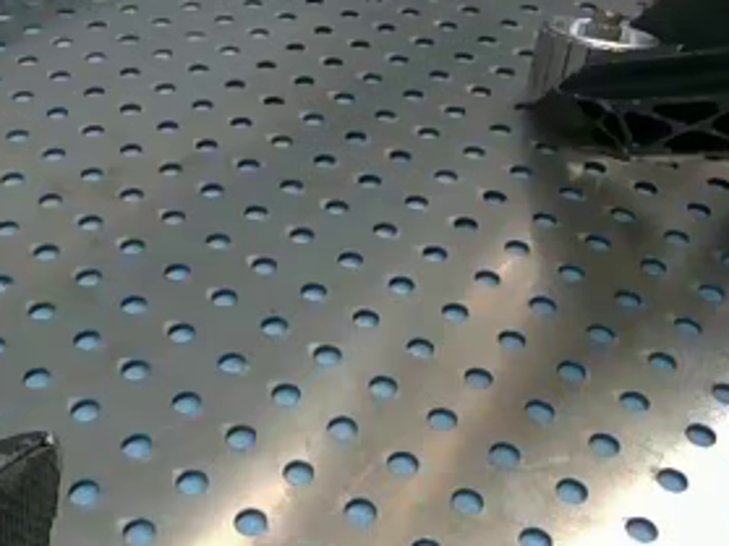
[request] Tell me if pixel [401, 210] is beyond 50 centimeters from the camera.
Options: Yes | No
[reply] No
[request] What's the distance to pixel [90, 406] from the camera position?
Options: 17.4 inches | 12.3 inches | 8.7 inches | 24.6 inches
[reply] 8.7 inches
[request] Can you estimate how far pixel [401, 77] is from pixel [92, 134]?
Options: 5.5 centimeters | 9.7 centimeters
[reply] 9.7 centimeters
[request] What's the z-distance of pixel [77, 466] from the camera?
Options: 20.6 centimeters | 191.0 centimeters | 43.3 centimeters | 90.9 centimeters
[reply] 20.6 centimeters
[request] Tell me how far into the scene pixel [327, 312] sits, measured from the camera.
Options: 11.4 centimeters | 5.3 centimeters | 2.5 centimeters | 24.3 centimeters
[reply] 24.3 centimeters
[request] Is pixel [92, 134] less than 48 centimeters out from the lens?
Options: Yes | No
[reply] Yes
